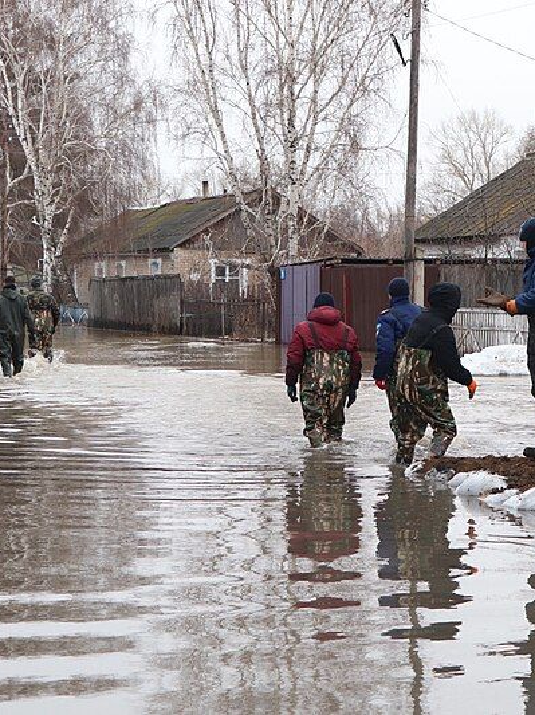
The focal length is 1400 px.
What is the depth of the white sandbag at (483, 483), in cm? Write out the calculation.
Opposite edges: (454, 490), (505, 482)
Real size ≈ 36.4 cm
Apparent size = √((505 - 454)² + (490 - 482)²) = 52 px
Depth = focal length × real size / apparent size = 1400 × 36.4 / 52 = 980.0 cm
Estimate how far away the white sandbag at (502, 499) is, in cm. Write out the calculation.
Opposite edges: (481, 501), (517, 491)
Real size ≈ 25.6 cm
Apparent size = √((517 - 481)² + (501 - 491)²) = 37 px
Depth = focal length × real size / apparent size = 1400 × 25.6 / 37 = 968.6 cm
